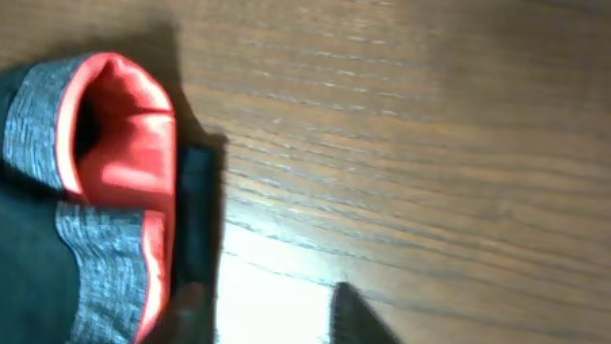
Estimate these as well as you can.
The z-distance from the camera to the spot at (160, 175) is 21.0 cm.
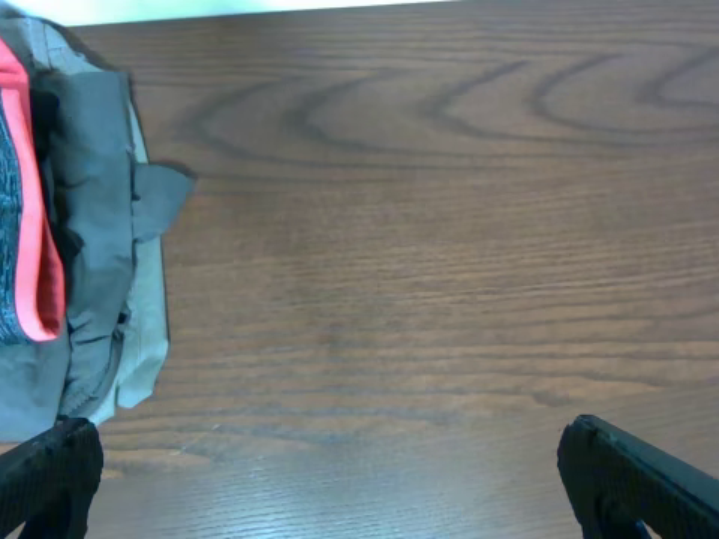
The z-distance from the camera to the spot at (707, 310) is 40.5 cm.
